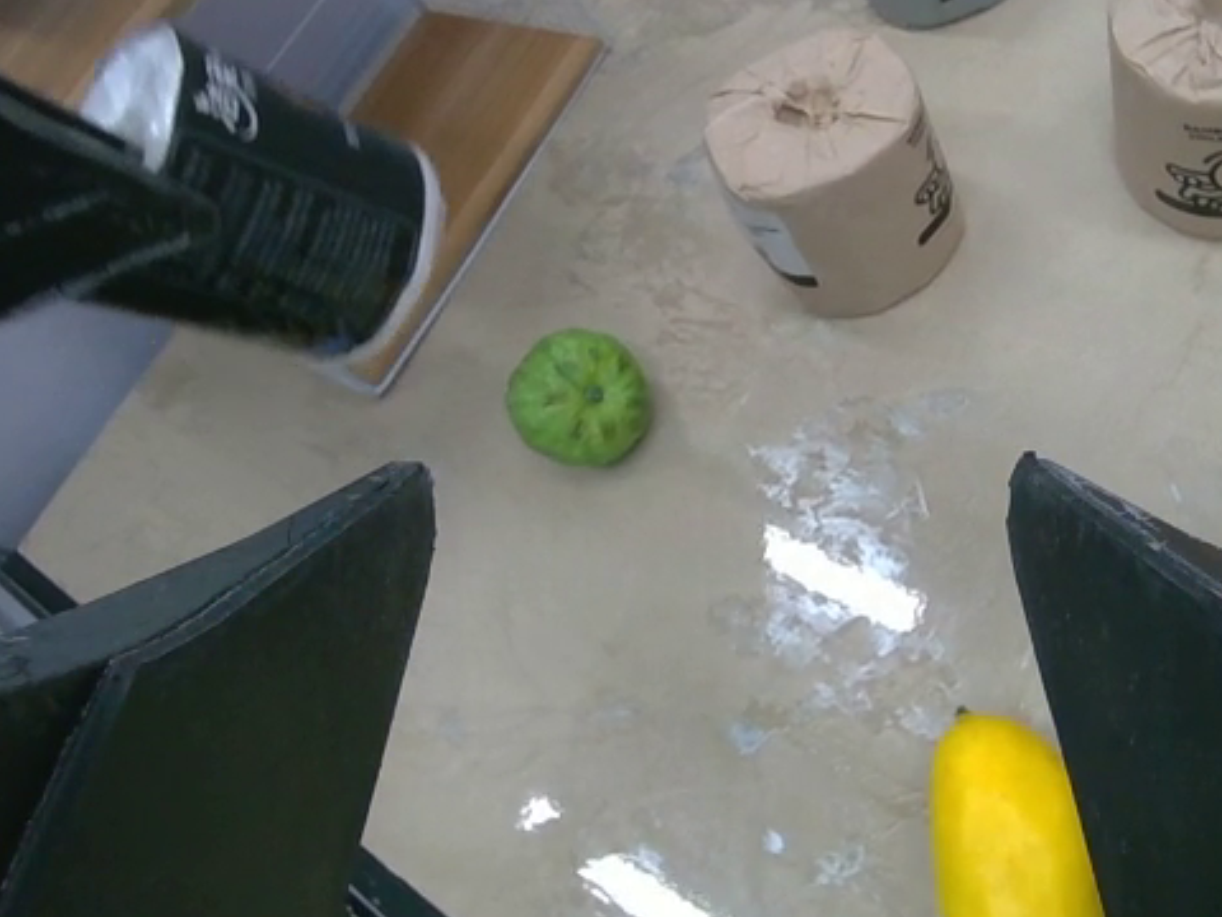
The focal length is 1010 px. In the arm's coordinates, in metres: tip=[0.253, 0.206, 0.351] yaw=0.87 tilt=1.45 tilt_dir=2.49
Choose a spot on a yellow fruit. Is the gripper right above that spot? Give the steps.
Yellow fruit: at (1006, 839)
Spot straight below the gripper: (986, 782)
Error right in the image ≈ 0.005 m
Error up in the image ≈ -0.020 m
Image right, in the arm's axes = (cos(yaw), sin(yaw)) = (cos(0.87), sin(0.87)) = (0.645, 0.764)
Image up, in the arm's axes = (-sin(yaw), cos(yaw)) = (-0.764, 0.645)
Move = error right * image right + error up * image up = 0.005 * (0.645, 0.764) + (-0.020) * (-0.764, 0.645) = (0.019, -0.009) m
Goal = tip + move = (0.253, 0.206) + (0.019, -0.009) = (0.272, 0.197) m
Distance to move = sqrt(0.019^2 + (-0.009)^2) = 0.021 m
Lined up (within 0.02 m)? 0.021 >= 0.02, so no
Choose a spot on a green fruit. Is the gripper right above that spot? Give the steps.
Green fruit: at (579, 393)
Spot straight below the gripper: (986, 782)
Error right in the image ≈ -0.177 m
Error up in the image ≈ 0.192 m
Image right, in the arm's axes = (cos(yaw), sin(yaw)) = (cos(0.87), sin(0.87)) = (0.645, 0.764)
Image up, in the arm's axes = (-sin(yaw), cos(yaw)) = (-0.764, 0.645)
Move = error right * image right + error up * image up = -0.177 * (0.645, 0.764) + 0.192 * (-0.764, 0.645) = (-0.261, -0.011) m
Goal = tip + move = (0.253, 0.206) + (-0.261, -0.011) = (-0.008, 0.195) m
Distance to move = sqrt((-0.261)^2 + (-0.011)^2) = 0.261 m
Lined up (within 0.02 m)? 0.261 >= 0.02, so no
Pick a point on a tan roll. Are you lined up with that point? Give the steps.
Tan roll: at (821, 141)
Spot straight below the gripper: (986, 782)
Error right in the image ≈ -0.030 m
Error up in the image ≈ 0.270 m
Image right, in the arm's axes = (cos(yaw), sin(yaw)) = (cos(0.87), sin(0.87)) = (0.645, 0.764)
Image up, in the arm's axes = (-sin(yaw), cos(yaw)) = (-0.764, 0.645)
Move = error right * image right + error up * image up = -0.030 * (0.645, 0.764) + 0.270 * (-0.764, 0.645) = (-0.226, 0.151) m
Goal = tip + move = (0.253, 0.206) + (-0.226, 0.151) = (0.027, 0.357) m
Distance to move = sqrt((-0.226)^2 + 0.151^2) = 0.272 m
Lined up (within 0.02 m)? 0.272 >= 0.02, so no
